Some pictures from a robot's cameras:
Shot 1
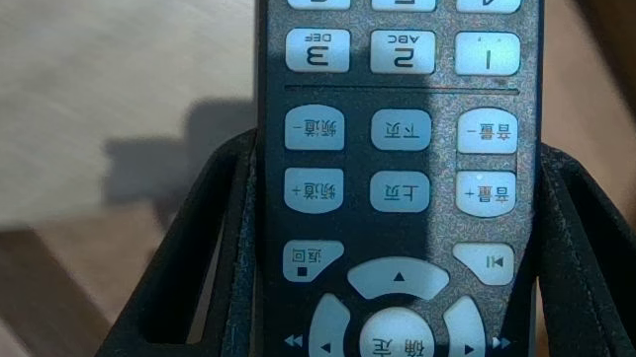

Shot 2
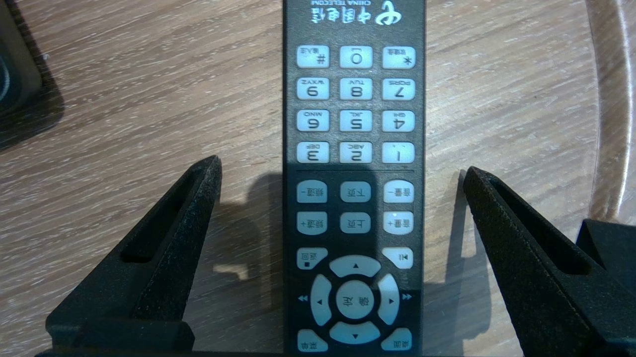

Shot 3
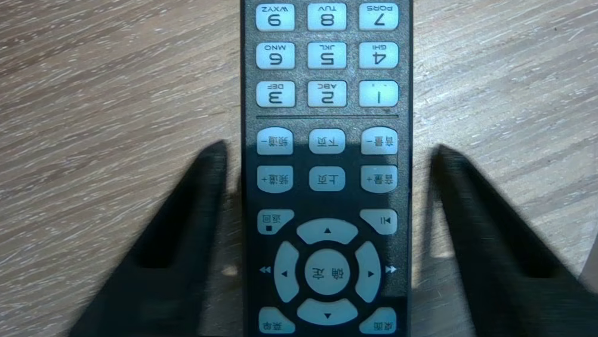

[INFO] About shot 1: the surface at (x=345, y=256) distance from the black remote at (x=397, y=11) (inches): 1.3
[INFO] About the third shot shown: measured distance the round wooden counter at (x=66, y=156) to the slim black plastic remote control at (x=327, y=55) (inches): 4.0
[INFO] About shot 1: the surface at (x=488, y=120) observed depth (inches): 3.3
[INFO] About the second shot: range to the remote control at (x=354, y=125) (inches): 4.5
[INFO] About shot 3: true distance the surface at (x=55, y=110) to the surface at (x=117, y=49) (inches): 1.2
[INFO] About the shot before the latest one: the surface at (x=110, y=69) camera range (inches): 5.2
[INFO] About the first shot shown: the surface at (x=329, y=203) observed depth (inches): 3.4
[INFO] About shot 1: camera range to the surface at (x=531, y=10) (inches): 3.3
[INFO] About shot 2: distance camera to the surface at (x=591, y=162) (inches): 5.2
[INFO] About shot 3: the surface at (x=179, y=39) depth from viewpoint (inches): 5.3
